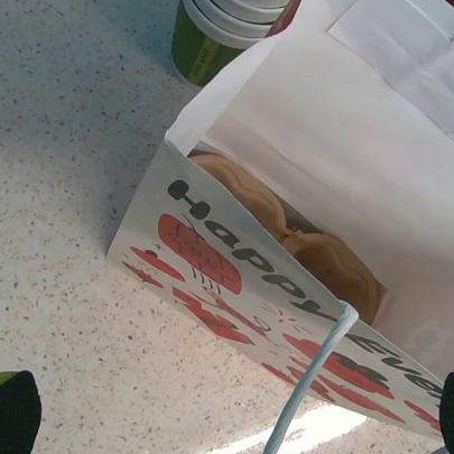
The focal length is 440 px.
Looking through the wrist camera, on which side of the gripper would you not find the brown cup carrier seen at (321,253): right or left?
left

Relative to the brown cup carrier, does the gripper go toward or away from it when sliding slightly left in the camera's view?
away from

